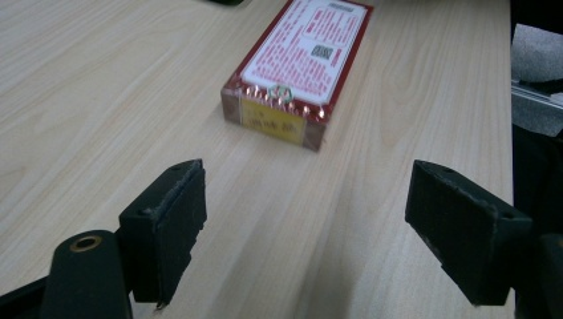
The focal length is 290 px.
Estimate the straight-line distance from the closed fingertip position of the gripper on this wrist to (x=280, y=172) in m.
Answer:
0.04

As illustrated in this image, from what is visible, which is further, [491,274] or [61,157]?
[61,157]

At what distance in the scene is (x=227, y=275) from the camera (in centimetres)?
12.5

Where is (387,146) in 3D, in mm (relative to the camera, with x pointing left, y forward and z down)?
(-61, 166, -7)

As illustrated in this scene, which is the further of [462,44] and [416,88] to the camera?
[462,44]

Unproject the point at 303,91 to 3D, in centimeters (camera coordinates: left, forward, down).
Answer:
(-1.2, 15.3, -3.6)

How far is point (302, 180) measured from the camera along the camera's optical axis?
15.2cm

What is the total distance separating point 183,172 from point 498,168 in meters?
0.17

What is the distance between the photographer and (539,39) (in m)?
1.20

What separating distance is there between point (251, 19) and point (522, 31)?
152.4cm

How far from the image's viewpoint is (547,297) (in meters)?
0.06

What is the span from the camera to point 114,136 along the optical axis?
6.32 inches

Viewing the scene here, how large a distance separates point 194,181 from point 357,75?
15.1 centimetres

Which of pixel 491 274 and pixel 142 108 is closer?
pixel 491 274

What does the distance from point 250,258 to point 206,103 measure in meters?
0.10

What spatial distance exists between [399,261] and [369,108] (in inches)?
3.66

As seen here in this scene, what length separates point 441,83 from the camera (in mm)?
198

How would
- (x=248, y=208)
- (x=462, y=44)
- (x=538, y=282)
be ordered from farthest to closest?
(x=462, y=44)
(x=248, y=208)
(x=538, y=282)

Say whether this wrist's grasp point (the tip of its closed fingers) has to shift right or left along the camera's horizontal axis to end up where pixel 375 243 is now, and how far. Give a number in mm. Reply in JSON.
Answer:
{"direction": "right", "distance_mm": 35}

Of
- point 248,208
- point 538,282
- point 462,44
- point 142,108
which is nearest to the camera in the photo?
point 538,282

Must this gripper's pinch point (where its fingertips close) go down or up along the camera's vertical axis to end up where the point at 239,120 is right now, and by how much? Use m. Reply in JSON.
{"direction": "up", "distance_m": 0.030}

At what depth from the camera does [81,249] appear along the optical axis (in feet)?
0.20

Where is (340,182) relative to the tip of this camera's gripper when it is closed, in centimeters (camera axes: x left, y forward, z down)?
(-2.1, 3.9, 0.5)

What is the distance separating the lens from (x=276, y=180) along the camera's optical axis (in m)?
0.15

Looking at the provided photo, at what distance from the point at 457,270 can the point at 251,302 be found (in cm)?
8.0

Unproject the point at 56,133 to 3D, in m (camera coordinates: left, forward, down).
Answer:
(0.126, 0.159, -0.015)

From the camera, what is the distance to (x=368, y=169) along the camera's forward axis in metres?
0.16
